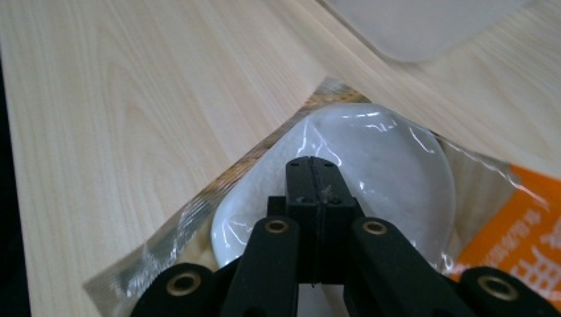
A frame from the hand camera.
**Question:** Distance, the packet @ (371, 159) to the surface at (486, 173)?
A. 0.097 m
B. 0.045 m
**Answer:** B.

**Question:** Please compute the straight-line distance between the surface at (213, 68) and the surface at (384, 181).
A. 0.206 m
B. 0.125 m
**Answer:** B.

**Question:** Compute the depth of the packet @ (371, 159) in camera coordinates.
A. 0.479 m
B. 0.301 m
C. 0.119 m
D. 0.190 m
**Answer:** C.

